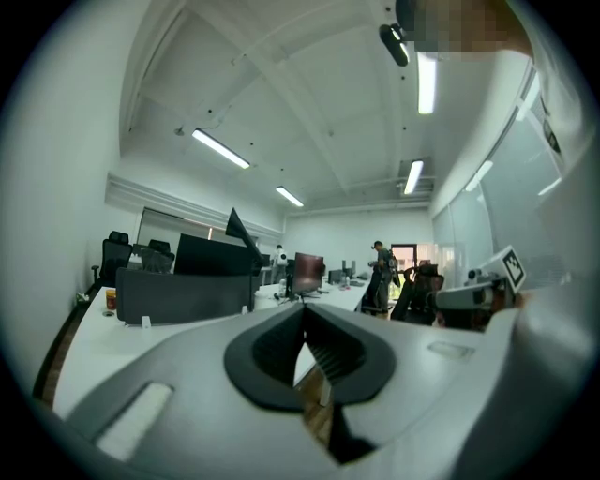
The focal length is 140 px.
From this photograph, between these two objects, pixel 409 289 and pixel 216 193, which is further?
pixel 216 193

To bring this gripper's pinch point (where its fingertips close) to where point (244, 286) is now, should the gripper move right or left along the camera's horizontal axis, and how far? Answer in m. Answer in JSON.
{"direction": "left", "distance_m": 0.396}

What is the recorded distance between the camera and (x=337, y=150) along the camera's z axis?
9.527ft

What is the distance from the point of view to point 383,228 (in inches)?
160.51

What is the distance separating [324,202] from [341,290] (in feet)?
12.17

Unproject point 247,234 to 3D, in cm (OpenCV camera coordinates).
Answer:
(-28.6, -0.9, 72.3)

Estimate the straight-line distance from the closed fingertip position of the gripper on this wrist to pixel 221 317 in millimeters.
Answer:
922

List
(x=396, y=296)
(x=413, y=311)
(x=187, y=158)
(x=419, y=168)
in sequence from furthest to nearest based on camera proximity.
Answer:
(x=396, y=296)
(x=187, y=158)
(x=419, y=168)
(x=413, y=311)

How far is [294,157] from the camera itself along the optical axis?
3.15 m

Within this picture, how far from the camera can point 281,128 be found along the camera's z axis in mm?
2364

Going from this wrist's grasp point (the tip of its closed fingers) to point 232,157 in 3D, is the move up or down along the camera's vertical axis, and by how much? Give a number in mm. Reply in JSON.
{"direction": "up", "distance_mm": 1525}

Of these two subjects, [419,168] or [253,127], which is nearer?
[419,168]

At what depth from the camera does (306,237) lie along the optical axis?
5.12m

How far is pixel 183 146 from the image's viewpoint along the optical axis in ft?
7.58

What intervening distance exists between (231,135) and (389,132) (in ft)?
10.66

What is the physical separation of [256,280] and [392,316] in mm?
1381

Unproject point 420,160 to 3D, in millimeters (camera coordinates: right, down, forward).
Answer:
(2088, -1336, 1878)

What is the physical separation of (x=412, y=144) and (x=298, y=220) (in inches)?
168.20

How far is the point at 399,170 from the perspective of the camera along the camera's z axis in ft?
10.78

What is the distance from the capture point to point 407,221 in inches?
149.24

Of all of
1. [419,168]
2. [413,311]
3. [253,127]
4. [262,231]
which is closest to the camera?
[413,311]

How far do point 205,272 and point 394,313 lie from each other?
5.578 feet

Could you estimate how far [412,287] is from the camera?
97.2 cm

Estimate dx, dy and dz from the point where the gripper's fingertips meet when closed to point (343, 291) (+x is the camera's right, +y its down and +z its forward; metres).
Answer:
(0.600, 0.743, 1.829)

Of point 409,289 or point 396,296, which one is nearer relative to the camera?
point 409,289

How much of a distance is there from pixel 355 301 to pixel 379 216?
3653 mm

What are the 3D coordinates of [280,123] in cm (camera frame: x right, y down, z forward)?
(-39.6, -213.9, 223.5)
